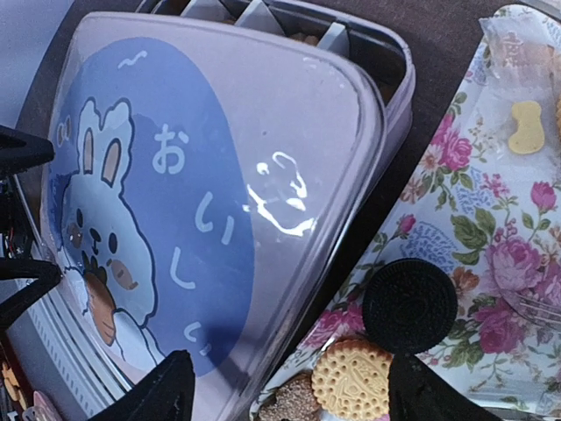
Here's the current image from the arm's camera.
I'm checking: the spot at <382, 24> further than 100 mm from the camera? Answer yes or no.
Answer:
yes
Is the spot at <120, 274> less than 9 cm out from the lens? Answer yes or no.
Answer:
no
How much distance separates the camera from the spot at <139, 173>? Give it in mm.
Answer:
108 mm
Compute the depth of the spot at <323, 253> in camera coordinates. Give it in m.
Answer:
0.087 m
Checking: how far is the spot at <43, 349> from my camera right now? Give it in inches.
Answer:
11.1 in
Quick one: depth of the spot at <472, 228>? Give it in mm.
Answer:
123 mm
